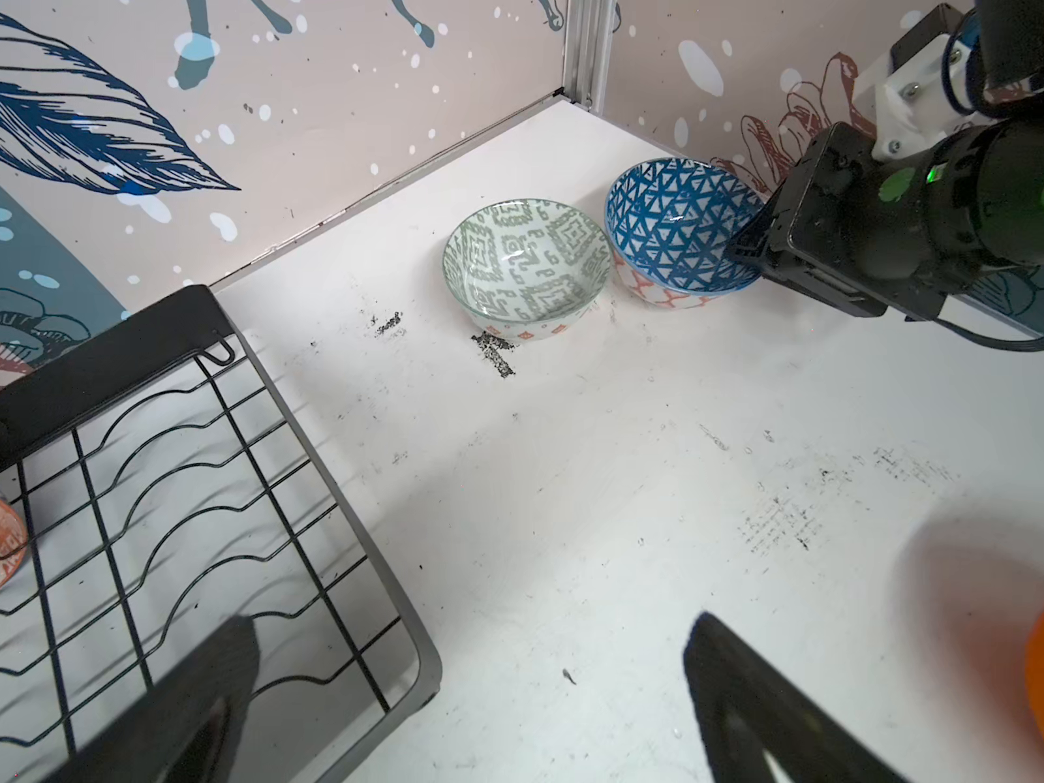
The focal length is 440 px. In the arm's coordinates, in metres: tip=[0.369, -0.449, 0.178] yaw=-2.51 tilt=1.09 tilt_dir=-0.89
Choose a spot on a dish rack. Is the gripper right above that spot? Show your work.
Dish rack: pixel (149, 455)
Spot straight below the gripper: (491, 686)
Gap right in the picture ≈ -0.238 m
Gap up in the picture ≈ 0.133 m
Picture right, in the arm's axes = (cos(yaw), sin(yaw)) = (cos(-2.51), sin(-2.51)) = (-0.807, -0.590)
Picture up, in the arm's axes = (-sin(yaw), cos(yaw)) = (0.590, -0.807)
Move = gap right * picture right + gap up * picture up = -0.238 * (-0.807, -0.590) + 0.133 * (0.590, -0.807) = (0.271, 0.033) m
Target = tip + move = (0.369, -0.449) + (0.271, 0.033) = (0.640, -0.416) m
Length of the move = sqrt(0.271^2 + 0.033^2) = 0.273 m
Lined up (within 0.02 m)? 0.273 >= 0.02, so no
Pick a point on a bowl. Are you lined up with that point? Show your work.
Bowl: pixel (528, 256)
Spot straight below the gripper: (491, 686)
Gap right in the picture ≈ 0.044 m
Gap up in the picture ≈ 0.277 m
Picture right, in the arm's axes = (cos(yaw), sin(yaw)) = (cos(-2.51), sin(-2.51)) = (-0.807, -0.590)
Picture up, in the arm's axes = (-sin(yaw), cos(yaw)) = (0.590, -0.807)
Move = gap right * picture right + gap up * picture up = 0.044 * (-0.807, -0.590) + 0.277 * (0.590, -0.807) = (0.128, -0.249) m
Target = tip + move = (0.369, -0.449) + (0.128, -0.249) = (0.497, -0.698) m
Length of the move = sqrt(0.128^2 + (-0.249)^2) = 0.280 m
Lined up (within 0.02 m)? 0.280 >= 0.02, so no
